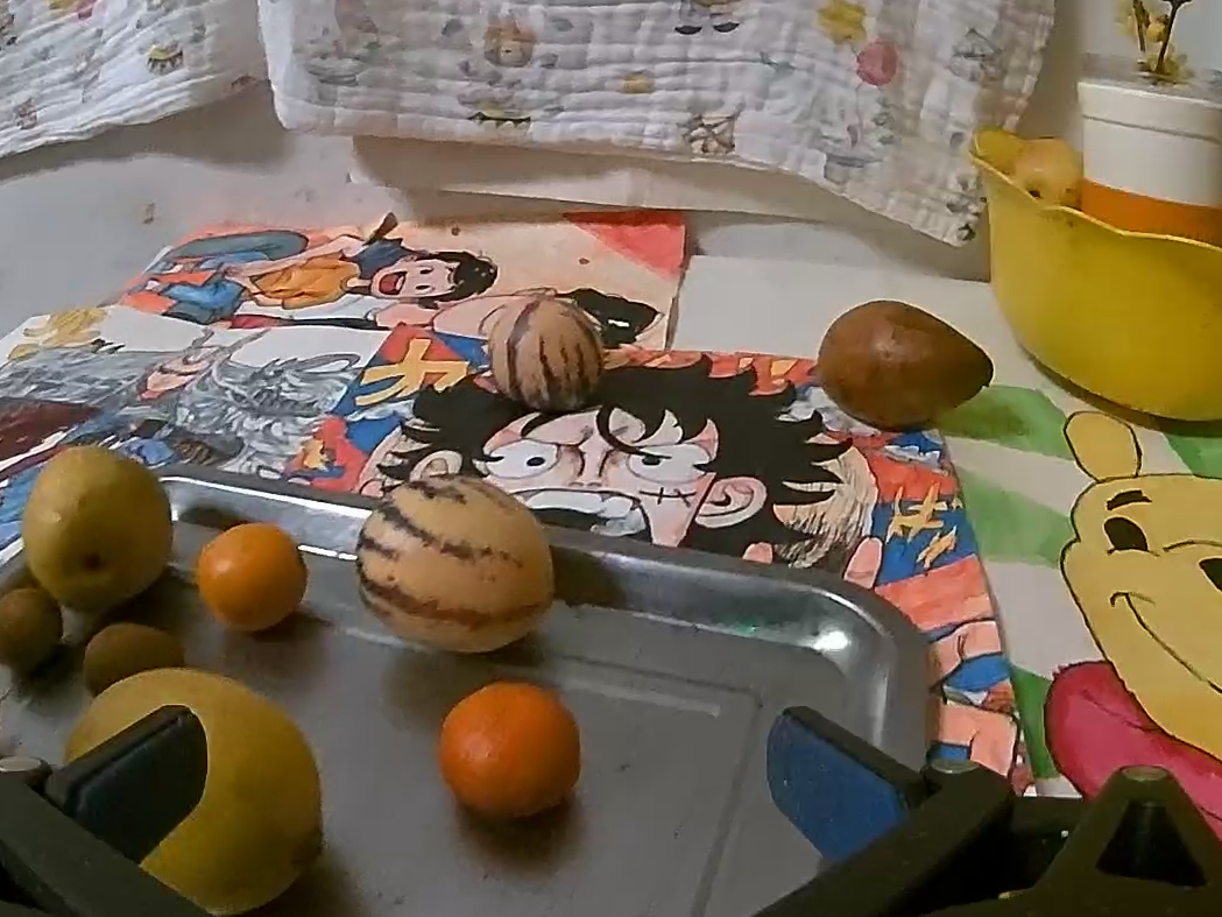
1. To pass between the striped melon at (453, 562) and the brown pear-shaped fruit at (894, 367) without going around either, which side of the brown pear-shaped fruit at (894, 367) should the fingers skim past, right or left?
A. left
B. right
A
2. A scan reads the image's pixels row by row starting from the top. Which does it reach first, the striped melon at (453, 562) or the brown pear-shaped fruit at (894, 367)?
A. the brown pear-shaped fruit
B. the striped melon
A
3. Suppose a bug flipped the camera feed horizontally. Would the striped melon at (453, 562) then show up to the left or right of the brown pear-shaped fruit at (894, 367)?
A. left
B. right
B
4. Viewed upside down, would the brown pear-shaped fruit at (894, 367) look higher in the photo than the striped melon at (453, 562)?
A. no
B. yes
A
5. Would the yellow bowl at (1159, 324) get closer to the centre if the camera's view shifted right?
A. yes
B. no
A
